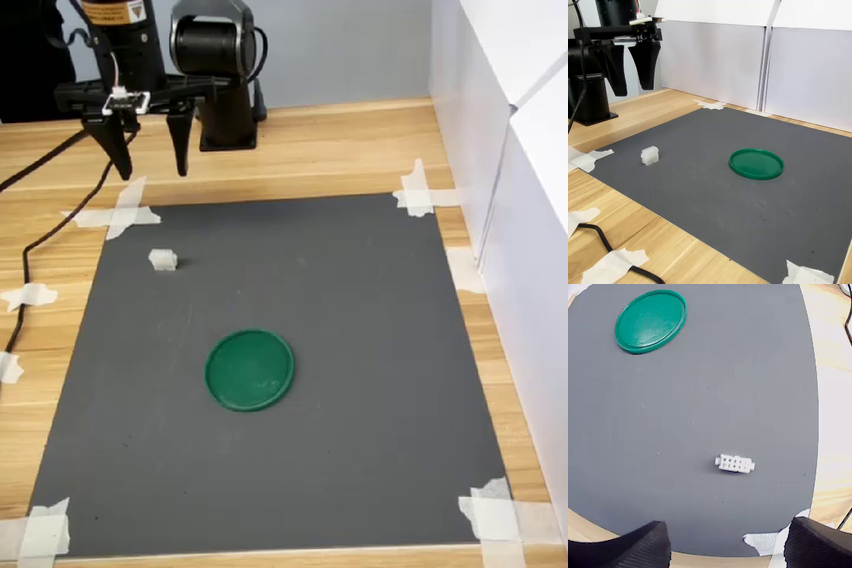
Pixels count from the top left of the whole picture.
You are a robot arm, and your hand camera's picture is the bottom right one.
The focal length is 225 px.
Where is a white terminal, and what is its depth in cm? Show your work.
Location: (736, 464)
Edges: (714, 461), (754, 466)
Apparent size = sqrt((754 - 714)^2 + (466 - 461)^2) = 40 px
True size: about 3.1 cm
Distance = focal length * true size / apparent size = 225 * 3.1 / 40 = 17.4 cm
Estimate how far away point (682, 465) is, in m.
0.180
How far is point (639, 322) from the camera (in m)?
0.203
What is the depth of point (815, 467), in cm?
18.5
